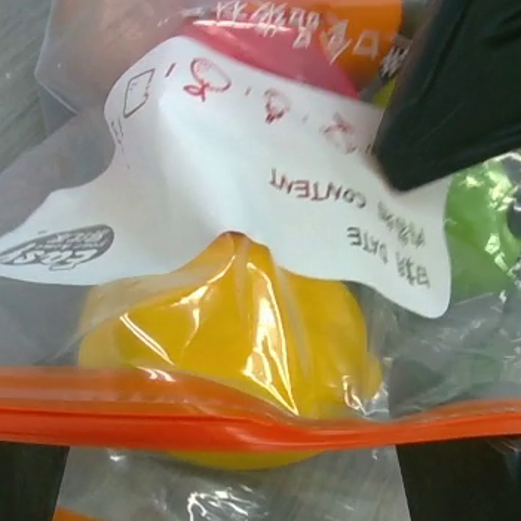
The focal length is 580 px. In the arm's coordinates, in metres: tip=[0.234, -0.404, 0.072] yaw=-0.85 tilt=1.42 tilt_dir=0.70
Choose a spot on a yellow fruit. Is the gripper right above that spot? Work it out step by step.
Yellow fruit: at (232, 319)
Going straight down, the gripper lands at: (231, 367)
Gap right in the picture ≈ -0.007 m
Gap up in the picture ≈ -0.012 m, after correcting for the viewing angle (in raw pixels, the point is above the landing spot)
Picture right, in the arm's axes = (cos(yaw), sin(yaw)) = (cos(-0.85), sin(-0.85)) = (0.660, -0.751)
Picture up, in the arm's axes = (-sin(yaw), cos(yaw)) = (0.751, 0.660)
Move = gap right · picture right + gap up · picture up = -0.007 · (0.660, -0.751) + (-0.012) · (0.751, 0.660) = (-0.014, -0.003) m
Goal = tip + move = (0.234, -0.404) + (-0.014, -0.003) = (0.220, -0.407) m
Distance to move = √((-0.014)² + (-0.003)²) = 0.014 m
Lined up (within 0.02 m)? 0.014 < 0.02, so yes
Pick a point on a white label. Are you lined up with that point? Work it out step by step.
White label: at (229, 146)
Going straight down, the gripper lands at: (231, 367)
Gap right in the picture ≈ -0.008 m
Gap up in the picture ≈ 0.024 m
Picture right, in the arm's axes = (cos(yaw), sin(yaw)) = (cos(-0.85), sin(-0.85)) = (0.660, -0.751)
Picture up, in the arm's axes = (-sin(yaw), cos(yaw)) = (0.751, 0.660)
Move = gap right · picture right + gap up · picture up = -0.008 · (0.660, -0.751) + 0.024 · (0.751, 0.660) = (0.013, 0.022) m
Goal = tip + move = (0.234, -0.404) + (0.013, 0.022) = (0.247, -0.382) m
Distance to move = √(0.013² + 0.022²) = 0.026 m
Lined up (within 0.02 m)? 0.026 ≥ 0.02, so no
